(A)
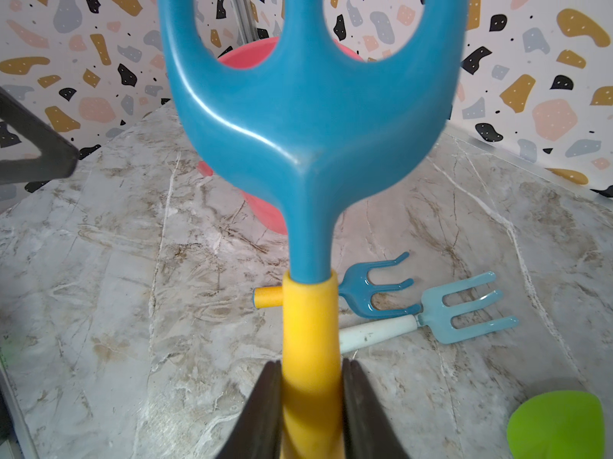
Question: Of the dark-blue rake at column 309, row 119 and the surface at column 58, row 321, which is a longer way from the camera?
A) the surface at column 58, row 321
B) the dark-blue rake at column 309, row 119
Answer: A

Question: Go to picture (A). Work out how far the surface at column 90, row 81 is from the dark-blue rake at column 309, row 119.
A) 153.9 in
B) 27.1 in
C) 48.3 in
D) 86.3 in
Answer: B

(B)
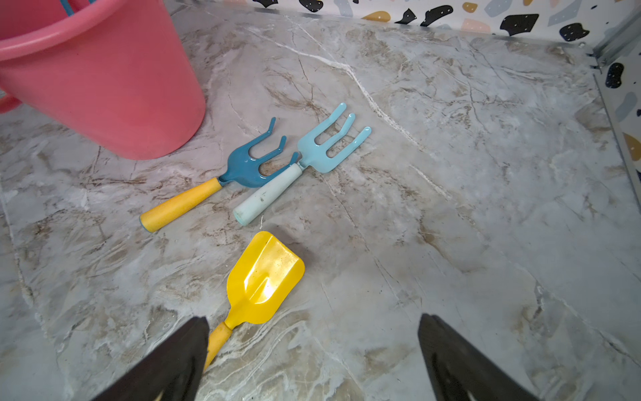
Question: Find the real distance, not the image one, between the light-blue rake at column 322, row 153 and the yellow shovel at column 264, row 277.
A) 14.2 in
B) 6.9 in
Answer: B

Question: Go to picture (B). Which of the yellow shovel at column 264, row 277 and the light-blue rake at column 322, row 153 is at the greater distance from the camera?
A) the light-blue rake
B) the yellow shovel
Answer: A

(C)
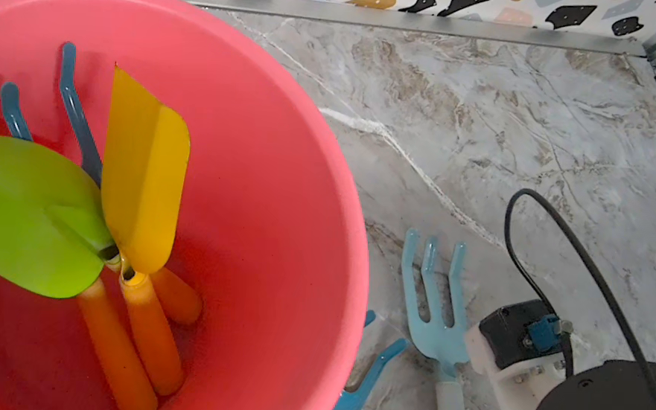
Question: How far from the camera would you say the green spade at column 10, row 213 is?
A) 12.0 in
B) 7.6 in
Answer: B

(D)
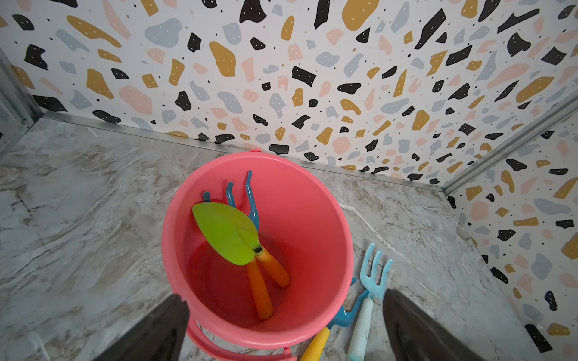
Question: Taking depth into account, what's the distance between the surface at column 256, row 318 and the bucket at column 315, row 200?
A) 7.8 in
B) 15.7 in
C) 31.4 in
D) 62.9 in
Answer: A

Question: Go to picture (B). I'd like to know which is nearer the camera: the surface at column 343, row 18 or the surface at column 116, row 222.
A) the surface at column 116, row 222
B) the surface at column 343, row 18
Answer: A

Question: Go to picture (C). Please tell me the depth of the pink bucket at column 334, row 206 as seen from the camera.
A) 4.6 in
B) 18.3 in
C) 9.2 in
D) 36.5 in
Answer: C

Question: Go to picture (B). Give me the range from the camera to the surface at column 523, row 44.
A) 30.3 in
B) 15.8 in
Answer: B

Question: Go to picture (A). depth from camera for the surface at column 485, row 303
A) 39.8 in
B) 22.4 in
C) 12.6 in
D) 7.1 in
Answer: C

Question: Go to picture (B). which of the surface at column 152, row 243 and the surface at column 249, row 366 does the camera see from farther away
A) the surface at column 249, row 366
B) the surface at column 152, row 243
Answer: B

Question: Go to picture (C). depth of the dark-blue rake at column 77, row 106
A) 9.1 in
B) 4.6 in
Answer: A

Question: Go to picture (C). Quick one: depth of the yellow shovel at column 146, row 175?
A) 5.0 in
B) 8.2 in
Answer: B

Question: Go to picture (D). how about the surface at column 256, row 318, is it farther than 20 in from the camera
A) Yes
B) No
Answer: B

